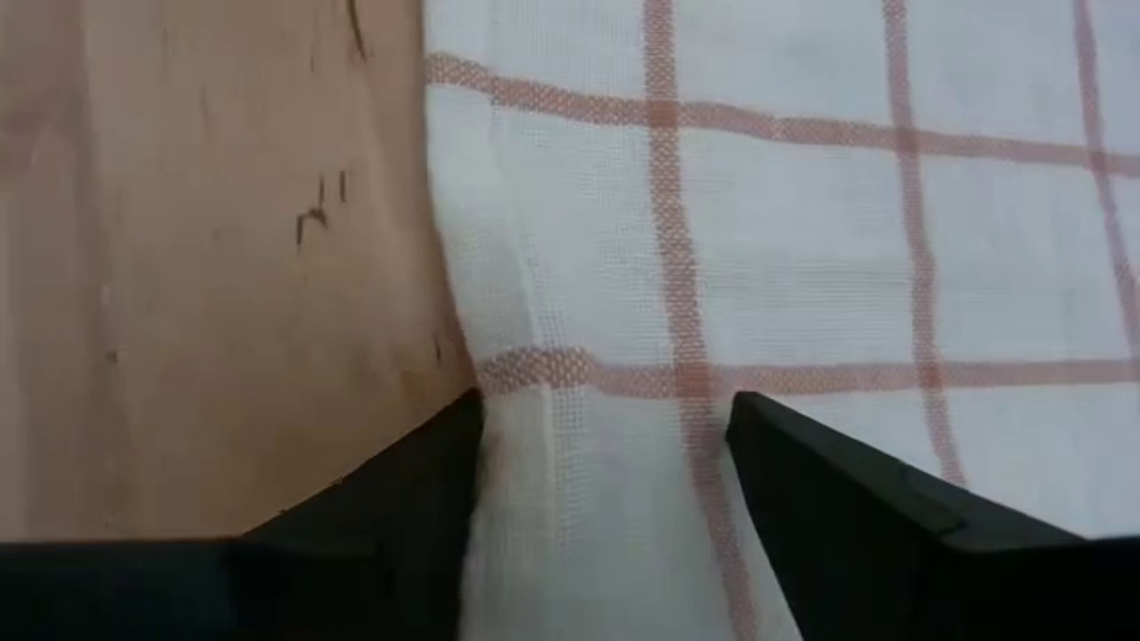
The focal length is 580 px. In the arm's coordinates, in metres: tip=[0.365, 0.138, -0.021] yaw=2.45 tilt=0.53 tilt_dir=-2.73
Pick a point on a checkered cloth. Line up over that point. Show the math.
Checkered cloth: at (789, 196)
Going straight down, the gripper lands at: (625, 421)
Error right in the picture ≈ 0.041 m
Error up in the picture ≈ 0.049 m
Picture right, in the arm's axes = (cos(yaw), sin(yaw)) = (cos(2.45), sin(2.45)) = (-0.770, 0.638)
Picture up, in the arm's axes = (-sin(yaw), cos(yaw)) = (-0.638, -0.770)
Move = error right × picture right + error up × picture up = 0.041 × (-0.770, 0.638) + 0.049 × (-0.638, -0.770) = (-0.063, -0.012) m
Target = tip + move = (0.365, 0.138) + (-0.063, -0.012) = (0.302, 0.126) m
Length of the move = √((-0.063)² + (-0.012)²) = 0.064 m
Lined up already (within 0.02 m)? 0.064 ≥ 0.02, so no
